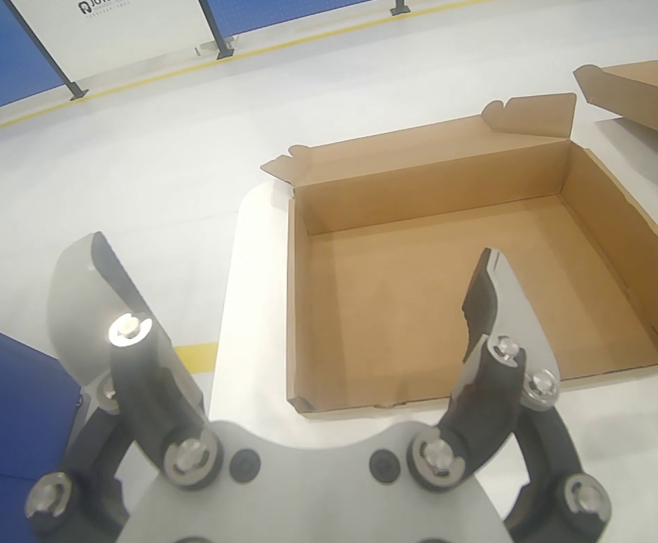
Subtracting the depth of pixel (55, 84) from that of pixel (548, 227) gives -246 cm.
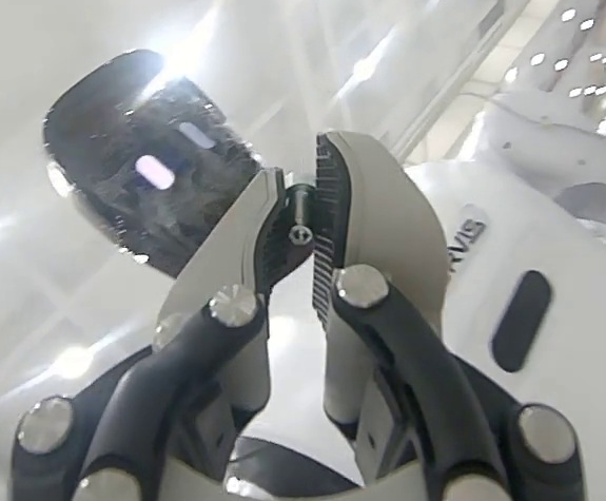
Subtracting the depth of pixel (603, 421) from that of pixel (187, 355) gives -21 cm.
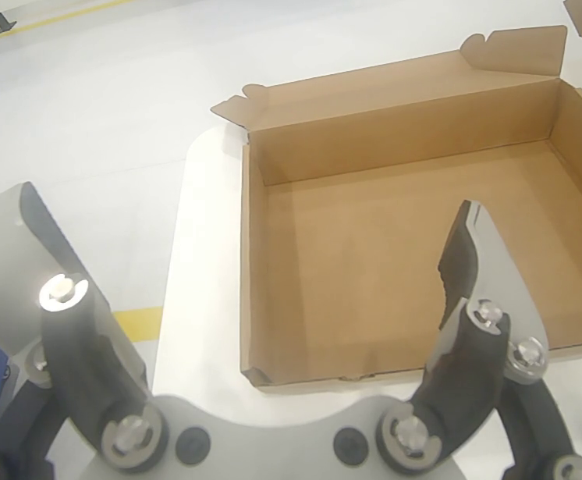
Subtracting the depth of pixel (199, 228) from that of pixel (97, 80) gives 161 cm.
